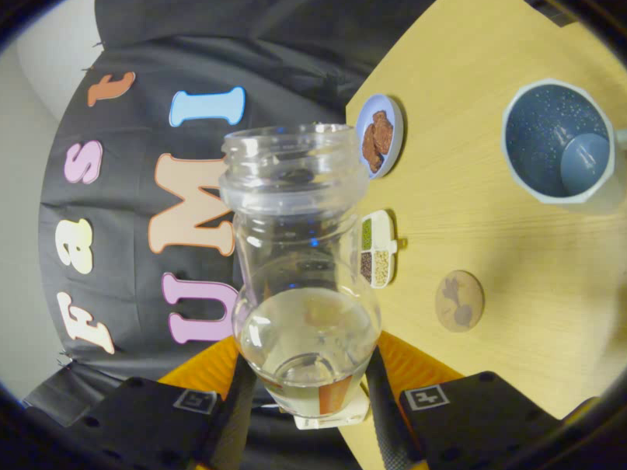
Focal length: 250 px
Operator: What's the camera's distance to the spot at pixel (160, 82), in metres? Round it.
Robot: 0.71 m
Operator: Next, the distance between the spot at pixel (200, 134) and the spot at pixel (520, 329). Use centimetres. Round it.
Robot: 94 cm
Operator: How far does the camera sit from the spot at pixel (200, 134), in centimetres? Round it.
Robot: 73 cm
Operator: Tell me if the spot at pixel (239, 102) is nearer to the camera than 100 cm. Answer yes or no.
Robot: yes
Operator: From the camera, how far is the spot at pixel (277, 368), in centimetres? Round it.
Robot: 9 cm
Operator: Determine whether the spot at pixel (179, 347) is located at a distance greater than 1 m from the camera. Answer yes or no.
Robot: no
